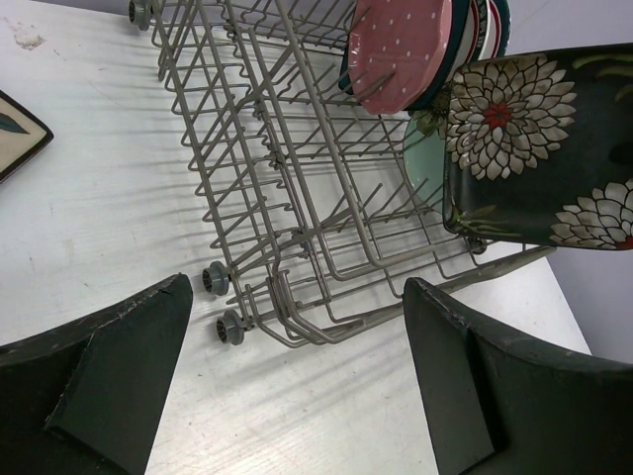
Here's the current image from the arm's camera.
How far away from the viewer does the spot at pixel (144, 216) sit? Reply in plain English.

The depth of the spot at pixel (144, 216) is 40.2 cm.

How far away from the viewer does the spot at pixel (449, 402) sit? Reply in plain English.

The depth of the spot at pixel (449, 402) is 9.9 cm.

How far away from the viewer does the spot at pixel (105, 263) sit? Reply in plain English.

The depth of the spot at pixel (105, 263) is 36.6 cm.

How far away from the viewer does the spot at pixel (575, 337) sit? Reply in plain English.

The depth of the spot at pixel (575, 337) is 77.0 cm.

